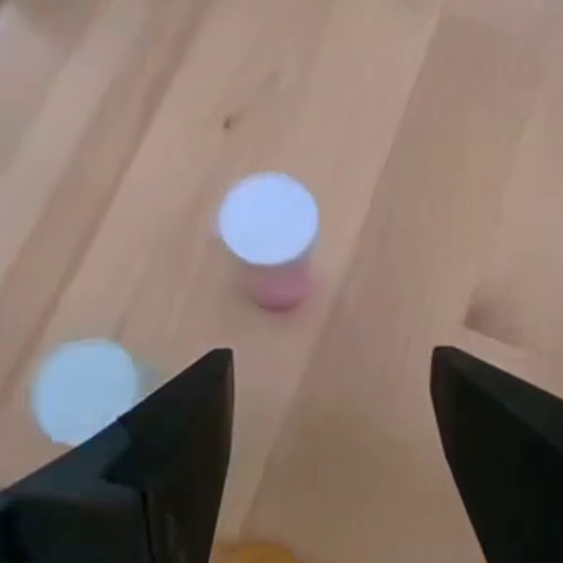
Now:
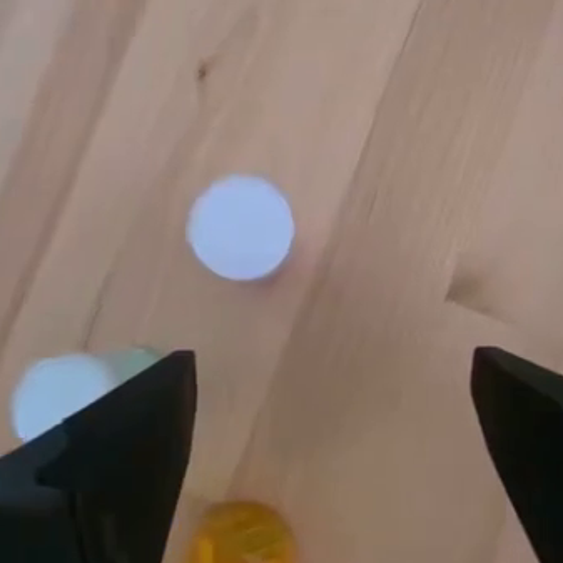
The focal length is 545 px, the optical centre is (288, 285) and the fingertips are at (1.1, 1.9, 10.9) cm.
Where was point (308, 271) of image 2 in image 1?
[325, 303]
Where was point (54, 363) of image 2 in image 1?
[78, 344]
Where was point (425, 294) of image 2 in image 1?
[442, 319]
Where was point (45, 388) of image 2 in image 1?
[71, 378]
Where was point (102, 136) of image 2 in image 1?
[135, 174]
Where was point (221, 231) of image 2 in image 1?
[250, 217]
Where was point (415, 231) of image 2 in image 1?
[428, 262]
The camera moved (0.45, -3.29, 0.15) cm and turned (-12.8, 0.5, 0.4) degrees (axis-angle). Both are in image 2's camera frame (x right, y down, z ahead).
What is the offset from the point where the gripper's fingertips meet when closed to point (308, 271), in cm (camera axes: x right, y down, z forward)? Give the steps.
Same point in image 1: (325, 303)
Lens distortion: small
Corrected for the turn = (325, 303) rotated by (12.8, -0.5, -0.4) degrees = (321, 180)
Disparity in y = 180 - 271 = -91 px
Pixels from centre = 180 - 285 = -105 px
Depth = (focal length * move down - pixels from centre * move ahead) / disparity = (545 * (-3.29) - (-105) * 0.15) / (-91) = (-1793.05 - (-15.75)) / (-91) = -1777.3 / (-91) = 19.5 cm
Right of the camera = (x - centre x) * depth / focal length = (308 - 288) * 19.5 / 545 = 0.7 cm
Down from the camera = (y - centre y) * depth / focal length = (271 - 285) * 19.5 / 545 = -0.5 cm
From the fingertips = (right, down, depth) - fingertips = (0.7, -0.5, 19.5) - (1.1, 1.9, 10.9) = (-0.4, -2.4, 8.6) cm
Between the fingers? no
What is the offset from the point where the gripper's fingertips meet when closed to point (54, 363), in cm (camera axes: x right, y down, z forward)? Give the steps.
Same point in image 1: (78, 344)
Lens distortion: small
Corrected for the turn = (78, 344) rotated by (12.8, -0.5, -0.4) degrees = (72, 223)
Disparity in y = 223 - 363 = -140 px
Pixels from centre = 223 - 285 = -62 px
Depth = (focal length * move down - pixels from centre * move ahead) / disparity = (545 * (-3.29) - (-62) * 0.15) / (-140) = (-1793.05 - (-9.3)) / (-140) = -1783.75 / (-140) = 12.7 cm
Right of the camera = (x - centre x) * depth / focal length = (54 - 288) * 12.7 / 545 = -5.5 cm
Down from the camera = (y - centre y) * depth / focal length = (363 - 285) * 12.7 / 545 = 1.8 cm
From the fingertips = (right, down, depth) - fingertips = (-5.5, 1.8, 12.7) - (1.1, 1.9, 10.9) = (-6.6, -0.1, 1.8) cm
Between the fingers? no
